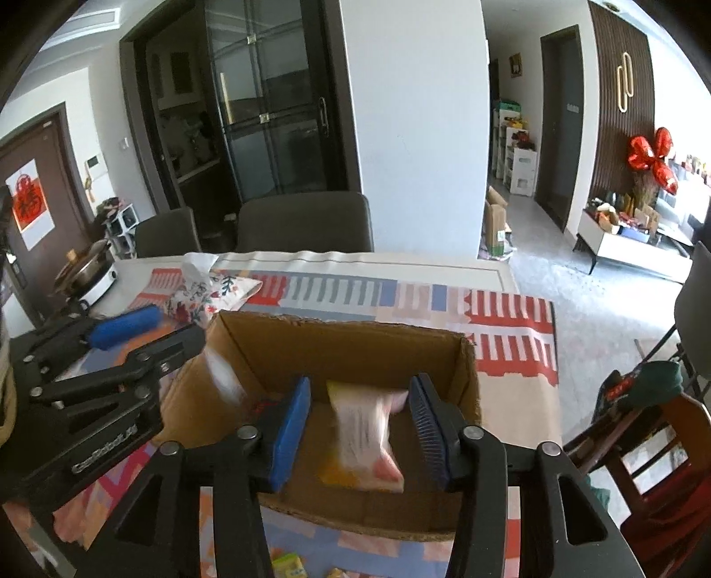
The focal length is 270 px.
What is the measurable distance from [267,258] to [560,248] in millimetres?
2298

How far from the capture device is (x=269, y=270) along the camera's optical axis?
0.531 m

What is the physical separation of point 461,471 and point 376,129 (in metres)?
1.248

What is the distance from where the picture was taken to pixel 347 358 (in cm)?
24.0

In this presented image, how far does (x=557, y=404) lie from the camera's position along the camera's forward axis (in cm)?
28.2

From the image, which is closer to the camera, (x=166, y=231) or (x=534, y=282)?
(x=166, y=231)

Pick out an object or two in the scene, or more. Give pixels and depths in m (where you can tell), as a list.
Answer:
- pale snack packet (365, 440)
- cardboard box (347, 338): 0.221 m

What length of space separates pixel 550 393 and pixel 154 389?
0.409m

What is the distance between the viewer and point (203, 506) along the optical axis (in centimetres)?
21.7

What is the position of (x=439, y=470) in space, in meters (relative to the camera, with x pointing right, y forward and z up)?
(0.024, 0.070, -0.050)

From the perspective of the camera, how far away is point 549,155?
6.955 ft

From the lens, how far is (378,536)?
4.01 inches

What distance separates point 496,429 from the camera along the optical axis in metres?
0.268

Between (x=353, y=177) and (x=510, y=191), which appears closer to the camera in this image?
(x=353, y=177)

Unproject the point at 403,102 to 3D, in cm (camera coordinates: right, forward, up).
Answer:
(18.1, 90.4, 84.7)

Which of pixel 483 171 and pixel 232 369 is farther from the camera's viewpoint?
pixel 483 171

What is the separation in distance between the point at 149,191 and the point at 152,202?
95 mm

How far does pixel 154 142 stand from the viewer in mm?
1260
